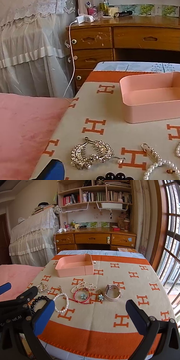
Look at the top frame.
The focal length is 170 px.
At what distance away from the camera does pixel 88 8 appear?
1.40 meters

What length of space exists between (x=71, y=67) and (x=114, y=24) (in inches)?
19.62

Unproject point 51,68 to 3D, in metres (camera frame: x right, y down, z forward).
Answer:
(-0.294, -0.168, 1.283)

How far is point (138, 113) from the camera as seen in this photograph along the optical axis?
0.33m

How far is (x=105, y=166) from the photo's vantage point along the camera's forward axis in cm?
26.2

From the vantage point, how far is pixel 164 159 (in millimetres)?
248

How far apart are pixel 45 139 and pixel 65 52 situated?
37.36 inches

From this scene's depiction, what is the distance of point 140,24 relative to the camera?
1.00 meters

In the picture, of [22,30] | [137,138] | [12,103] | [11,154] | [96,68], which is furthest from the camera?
[22,30]

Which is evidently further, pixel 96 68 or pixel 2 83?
pixel 2 83

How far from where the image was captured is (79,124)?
368 mm

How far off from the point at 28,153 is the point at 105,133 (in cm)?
30.2

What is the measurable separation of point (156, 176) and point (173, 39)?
962 mm

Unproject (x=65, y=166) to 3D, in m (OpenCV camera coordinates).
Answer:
(-0.049, 0.130, 0.278)

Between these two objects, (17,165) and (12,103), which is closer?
(17,165)

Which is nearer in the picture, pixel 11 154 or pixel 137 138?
pixel 137 138

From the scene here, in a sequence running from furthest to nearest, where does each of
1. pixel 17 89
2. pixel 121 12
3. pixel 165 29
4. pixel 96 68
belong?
pixel 17 89 → pixel 121 12 → pixel 165 29 → pixel 96 68

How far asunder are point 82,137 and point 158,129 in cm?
15.2

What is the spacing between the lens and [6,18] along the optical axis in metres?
1.35

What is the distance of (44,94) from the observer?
1.45m

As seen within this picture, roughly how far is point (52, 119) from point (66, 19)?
973 mm

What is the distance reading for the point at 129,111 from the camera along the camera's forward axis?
1.068ft

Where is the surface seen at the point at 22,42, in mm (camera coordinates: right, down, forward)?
(-556, -386, 1262)
